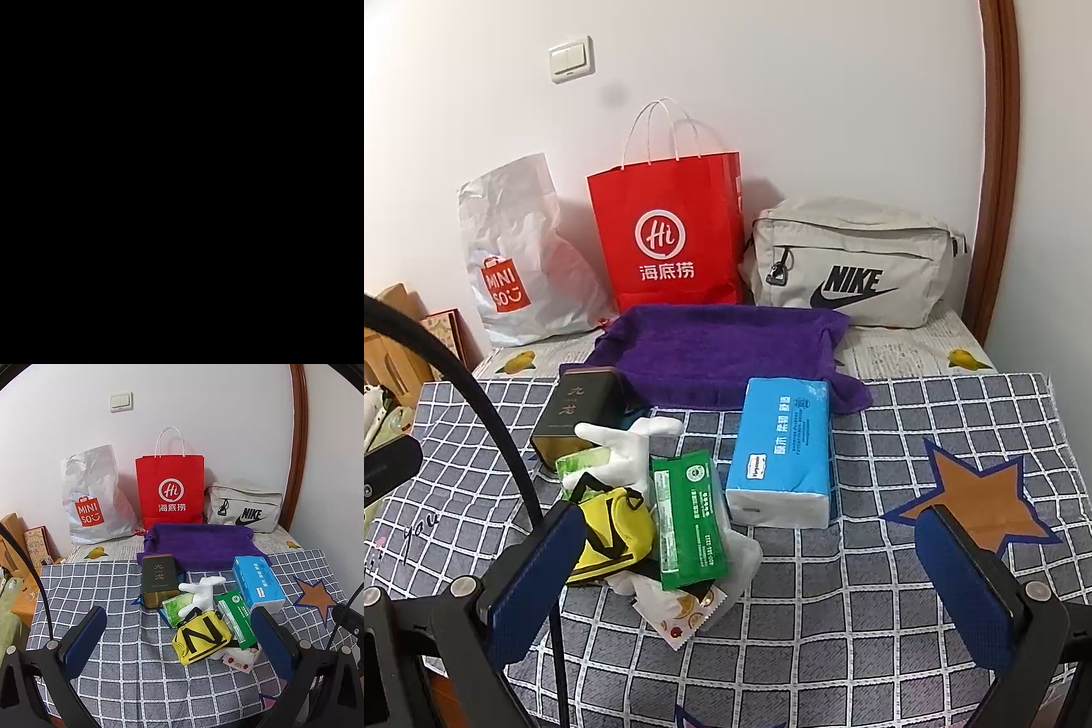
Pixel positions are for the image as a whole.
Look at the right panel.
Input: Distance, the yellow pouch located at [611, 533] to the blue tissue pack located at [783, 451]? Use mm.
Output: About 166 millimeters
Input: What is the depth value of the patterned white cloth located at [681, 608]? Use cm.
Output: About 26.1 centimeters
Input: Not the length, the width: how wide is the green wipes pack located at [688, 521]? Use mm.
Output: About 59 millimeters
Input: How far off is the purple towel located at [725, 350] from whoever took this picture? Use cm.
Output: About 57.0 centimeters
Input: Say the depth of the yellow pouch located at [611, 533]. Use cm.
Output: About 30.1 centimeters
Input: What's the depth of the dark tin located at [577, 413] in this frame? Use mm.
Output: About 390 millimeters
